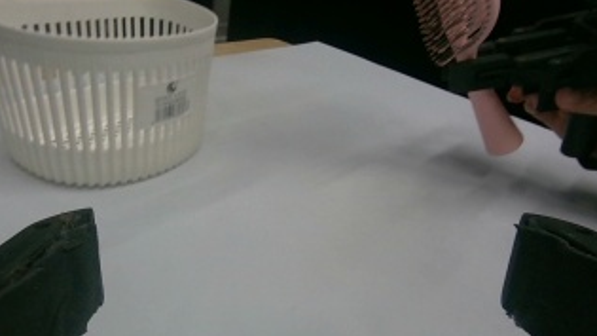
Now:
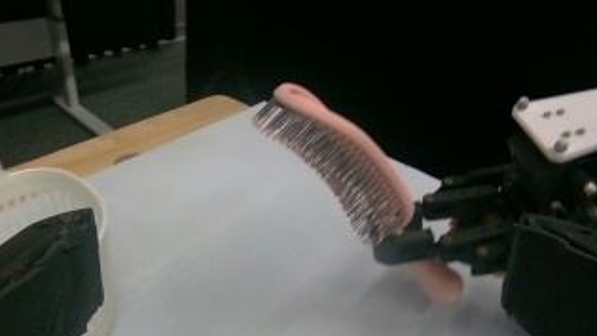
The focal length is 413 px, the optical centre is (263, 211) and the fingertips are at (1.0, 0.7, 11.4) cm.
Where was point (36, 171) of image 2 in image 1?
out of view
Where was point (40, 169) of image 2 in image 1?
out of view
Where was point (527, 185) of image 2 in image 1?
out of view
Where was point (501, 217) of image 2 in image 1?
[571, 45]
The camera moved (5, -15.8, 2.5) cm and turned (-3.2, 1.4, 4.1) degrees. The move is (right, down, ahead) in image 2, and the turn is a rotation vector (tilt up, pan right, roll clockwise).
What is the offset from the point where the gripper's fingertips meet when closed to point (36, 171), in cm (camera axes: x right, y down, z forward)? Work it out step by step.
In image 1: out of view, so can't triangulate
Depth by eye ≈ 29.8 cm
Right of the camera = (x - centre x) · depth / focal length = (36 - 263) · 29.8 / 413 = -16.4 cm
Down from the camera = (y - centre y) · depth / focal length = (171 - 211) · 29.8 / 413 = -2.9 cm
From the fingertips = (right, down, depth) - fingertips = (-16.4, -2.9, 29.8) - (1.0, 0.7, 11.4) = (-17.4, -3.6, 18.4) cm
Between the fingers? no
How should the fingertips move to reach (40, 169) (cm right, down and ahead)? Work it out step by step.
In image 1: out of view, so can't triangulate
Depth by eye ≈ 29.8 cm
Right of the camera = (x - centre x) · depth / focal length = (40 - 263) · 29.8 / 413 = -16.1 cm
Down from the camera = (y - centre y) · depth / focal length = (169 - 211) · 29.8 / 413 = -3.0 cm
From the fingertips = (right, down, depth) - fingertips = (-16.1, -3.0, 29.8) - (1.0, 0.7, 11.4) = (-17.1, -3.7, 18.4) cm
Between the fingers? no
